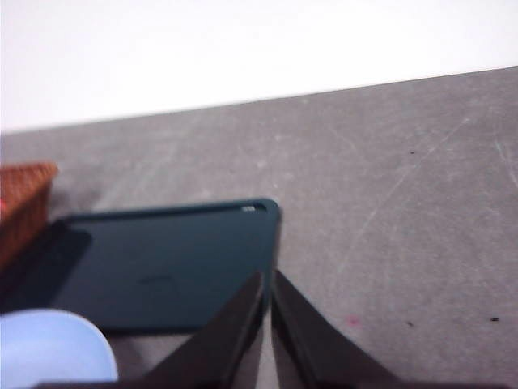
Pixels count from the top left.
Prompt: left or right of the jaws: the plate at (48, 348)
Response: left

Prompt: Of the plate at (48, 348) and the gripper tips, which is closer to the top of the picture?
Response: The gripper tips

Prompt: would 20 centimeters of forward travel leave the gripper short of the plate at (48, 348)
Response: No

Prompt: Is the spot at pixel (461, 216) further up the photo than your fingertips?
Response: Yes

